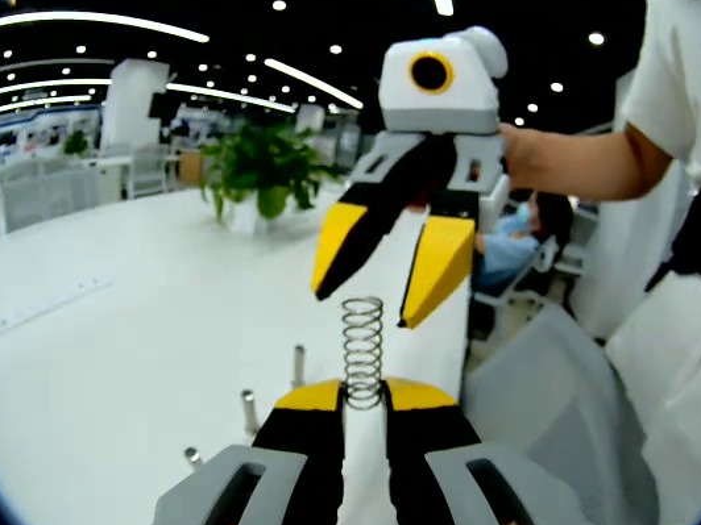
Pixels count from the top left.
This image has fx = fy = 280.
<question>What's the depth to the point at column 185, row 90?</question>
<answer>440.0 centimeters.</answer>
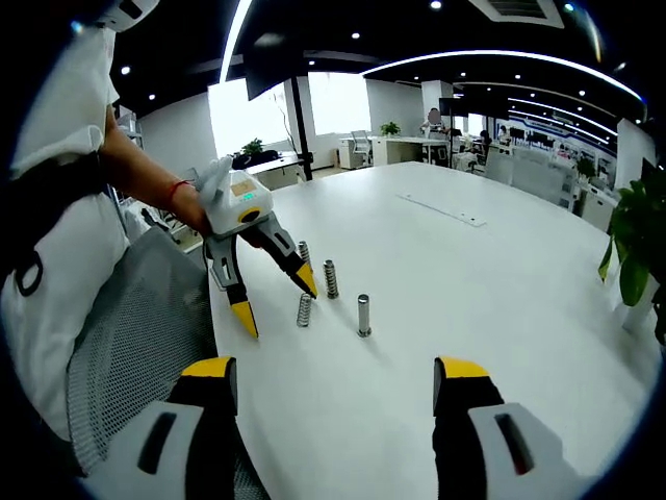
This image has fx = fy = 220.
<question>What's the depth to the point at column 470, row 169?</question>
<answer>351.6 centimeters.</answer>
